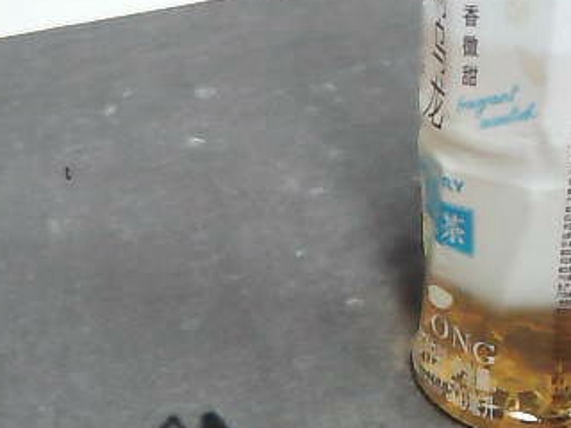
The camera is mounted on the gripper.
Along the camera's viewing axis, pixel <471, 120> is 23cm out.
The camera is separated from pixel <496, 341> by 26cm.
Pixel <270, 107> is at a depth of 50cm.
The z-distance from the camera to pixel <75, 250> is 38cm.
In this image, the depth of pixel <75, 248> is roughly 38cm.
